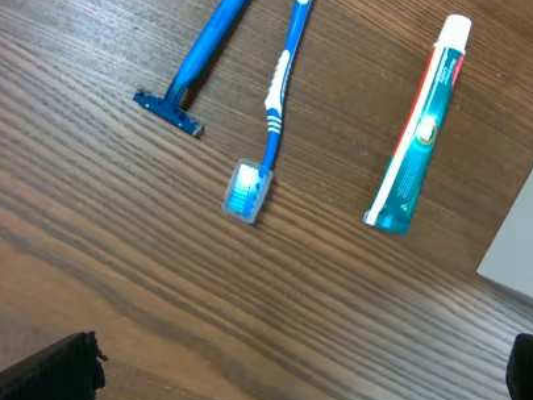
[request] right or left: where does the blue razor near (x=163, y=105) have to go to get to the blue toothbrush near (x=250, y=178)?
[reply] right
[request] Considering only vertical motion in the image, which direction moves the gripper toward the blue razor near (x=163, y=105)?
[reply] up
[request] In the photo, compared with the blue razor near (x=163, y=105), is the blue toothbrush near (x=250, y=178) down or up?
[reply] down
